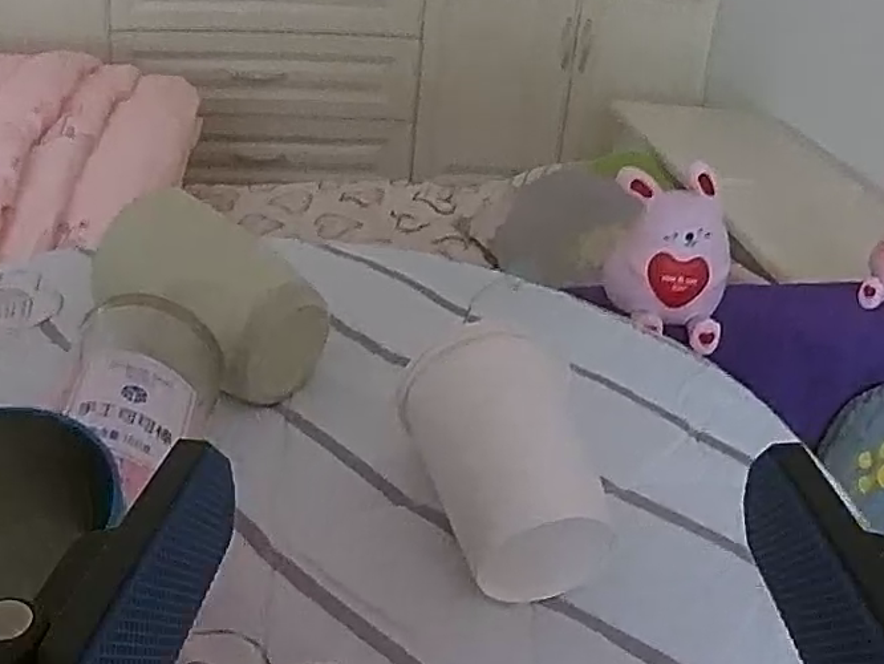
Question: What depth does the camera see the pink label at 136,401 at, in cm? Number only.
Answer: 26.4

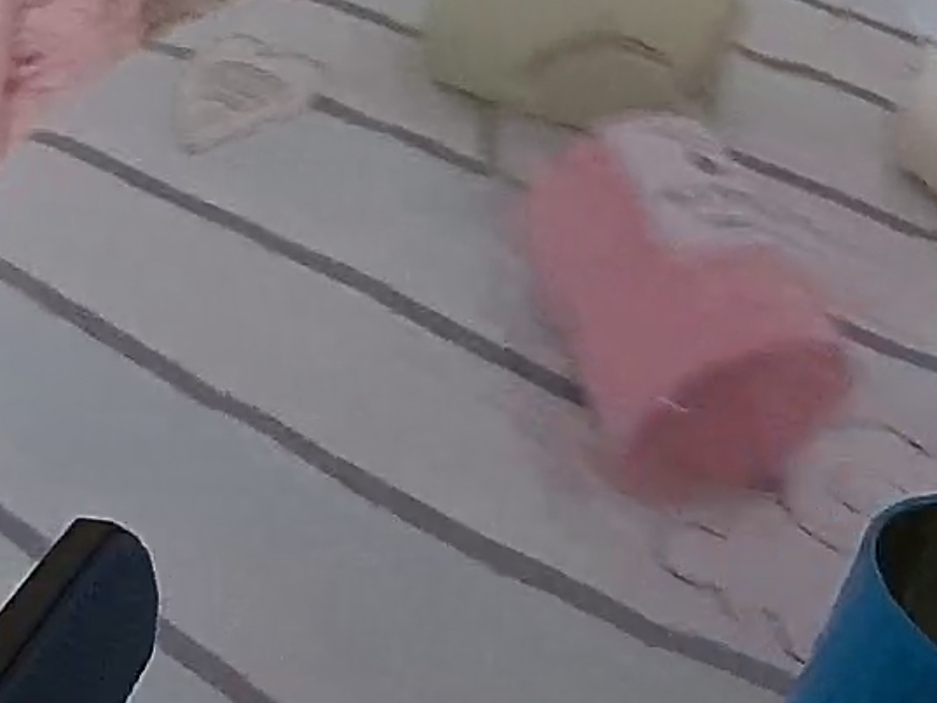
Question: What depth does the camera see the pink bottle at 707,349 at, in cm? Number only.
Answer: 25.0

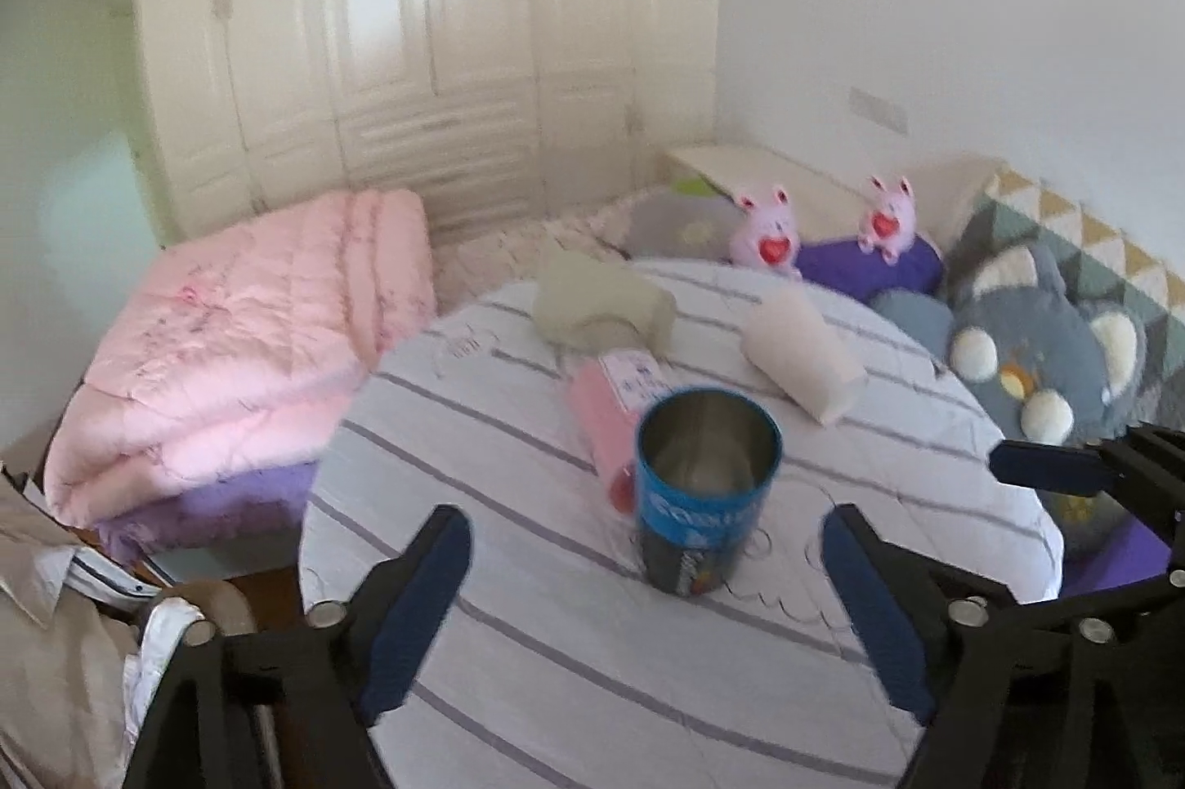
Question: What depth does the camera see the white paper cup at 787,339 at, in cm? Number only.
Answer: 36.4

